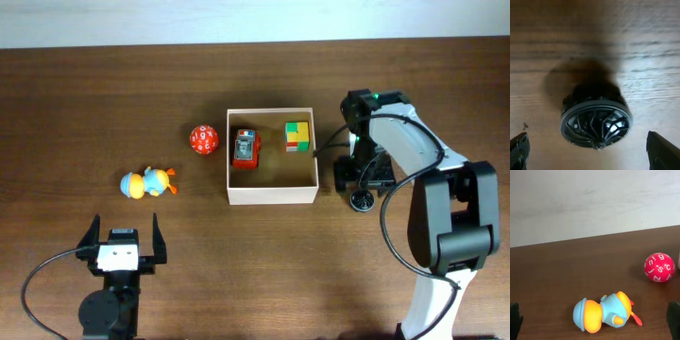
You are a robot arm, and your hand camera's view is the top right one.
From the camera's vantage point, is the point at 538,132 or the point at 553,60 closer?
the point at 553,60

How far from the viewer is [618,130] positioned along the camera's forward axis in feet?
0.347

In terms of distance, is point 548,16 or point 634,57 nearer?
point 548,16

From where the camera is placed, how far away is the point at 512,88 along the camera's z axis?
0.340 feet

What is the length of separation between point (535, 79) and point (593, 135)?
5.5cm

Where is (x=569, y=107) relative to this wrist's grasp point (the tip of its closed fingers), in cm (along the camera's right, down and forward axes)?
(-1.0, -1.9, 0.6)

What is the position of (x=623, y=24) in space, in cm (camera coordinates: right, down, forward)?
(1.6, -3.4, 8.6)

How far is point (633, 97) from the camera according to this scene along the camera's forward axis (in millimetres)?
124

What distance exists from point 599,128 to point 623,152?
0.324ft

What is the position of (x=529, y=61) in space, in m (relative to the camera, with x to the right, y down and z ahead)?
(-0.041, -0.015, 0.093)

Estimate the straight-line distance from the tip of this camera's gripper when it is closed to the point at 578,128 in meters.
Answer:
0.010

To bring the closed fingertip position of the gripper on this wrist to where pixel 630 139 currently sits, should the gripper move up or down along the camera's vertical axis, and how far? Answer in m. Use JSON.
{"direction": "down", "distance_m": 0.023}

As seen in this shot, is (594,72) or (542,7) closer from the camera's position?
(542,7)

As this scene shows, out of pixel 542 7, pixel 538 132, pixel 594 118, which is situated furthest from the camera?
pixel 538 132

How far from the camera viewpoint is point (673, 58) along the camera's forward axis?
0.105 m

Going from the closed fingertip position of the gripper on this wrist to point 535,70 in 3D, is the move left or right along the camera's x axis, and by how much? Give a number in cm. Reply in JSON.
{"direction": "left", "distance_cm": 3.2}

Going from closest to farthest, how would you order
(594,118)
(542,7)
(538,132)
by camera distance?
(542,7)
(594,118)
(538,132)

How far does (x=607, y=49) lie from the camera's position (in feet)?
0.311

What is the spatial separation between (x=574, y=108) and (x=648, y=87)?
0.059 m

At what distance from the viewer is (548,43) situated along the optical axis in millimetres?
87

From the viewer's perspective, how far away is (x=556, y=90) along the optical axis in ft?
0.360

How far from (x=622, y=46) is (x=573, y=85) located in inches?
1.66

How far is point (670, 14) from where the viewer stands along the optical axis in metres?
0.086

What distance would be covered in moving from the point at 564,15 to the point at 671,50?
0.070m

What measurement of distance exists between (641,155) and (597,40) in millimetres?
161

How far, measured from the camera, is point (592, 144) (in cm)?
10.9

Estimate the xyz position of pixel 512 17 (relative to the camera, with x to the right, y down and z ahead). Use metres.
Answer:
(-0.043, -0.035, 0.076)
